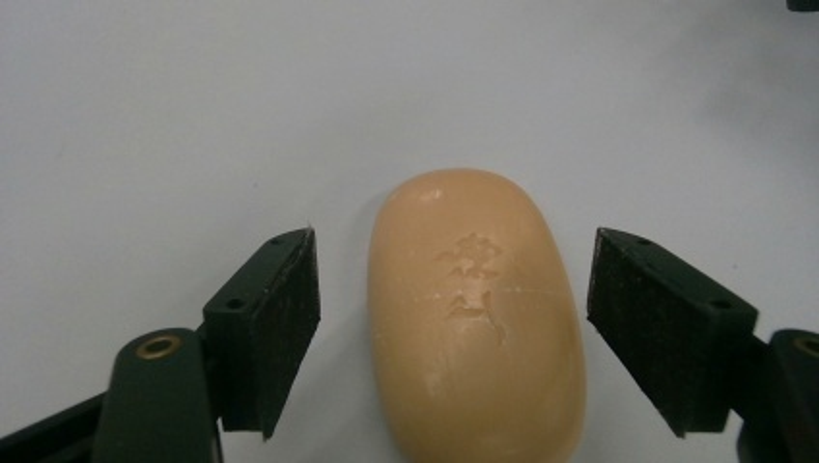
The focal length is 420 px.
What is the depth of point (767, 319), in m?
0.133
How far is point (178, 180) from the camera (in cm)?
15.8
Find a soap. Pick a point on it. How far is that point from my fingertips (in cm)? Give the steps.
Where the fingertips would meet: pixel (445, 259), depth ≈ 11.4 cm
Soap: pixel (480, 361), depth ≈ 10.3 cm
Forward = object depth - fingertip depth = 10.3 - 11.4 = -1.1 cm
Right of the fingertips ≈ 0.8 cm
Down from the fingertips ≈ 2.5 cm
Distance = √(forward² + right² + down²) = √((-1.1)² + 0.8² + 2.5²) = 2.8 cm
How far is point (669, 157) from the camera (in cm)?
16.4
